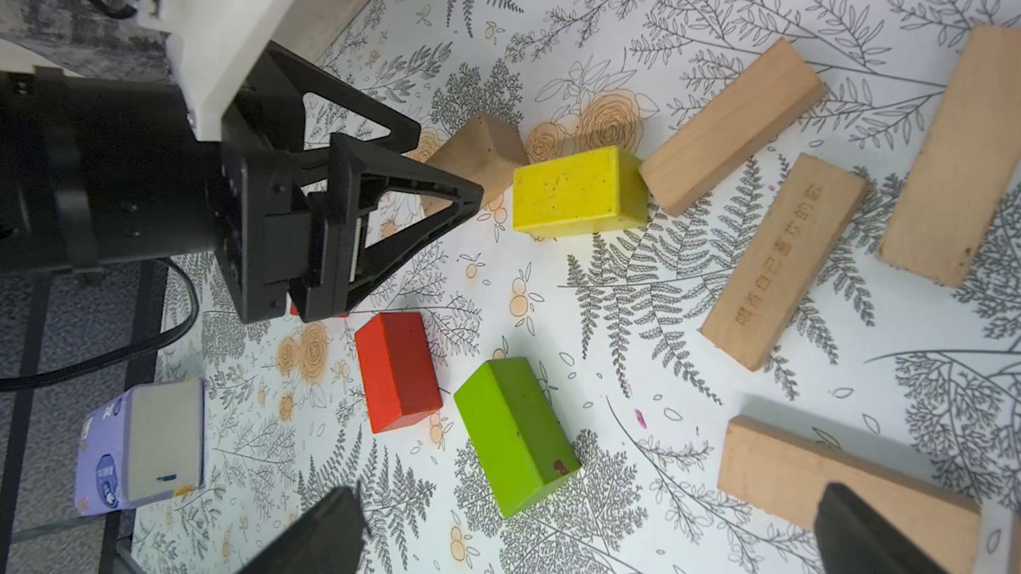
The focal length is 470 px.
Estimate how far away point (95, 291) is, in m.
0.549
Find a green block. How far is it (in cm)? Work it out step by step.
Location: (517, 436)
Endpoints: (476, 450), (553, 411)
Size in pixels = sqrt((553 - 476)^2 + (450 - 411)^2) = 86 px
Physical size: about 4.0 cm
Depth = focal length * physical size / size in pixels = 470 * 4.0 / 86 = 21.9 cm
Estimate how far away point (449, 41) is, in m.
0.322
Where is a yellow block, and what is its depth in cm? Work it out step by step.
Location: (577, 194)
Endpoints: (513, 199), (645, 185)
Size in pixels = sqrt((645 - 513)^2 + (199 - 185)^2) = 133 px
Physical size: about 6.4 cm
Depth = focal length * physical size / size in pixels = 470 * 6.4 / 133 = 22.6 cm
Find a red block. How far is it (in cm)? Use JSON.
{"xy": [396, 366], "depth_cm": 27.4}
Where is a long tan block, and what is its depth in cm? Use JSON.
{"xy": [1001, 84], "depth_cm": 14.5}
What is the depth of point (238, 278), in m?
0.179
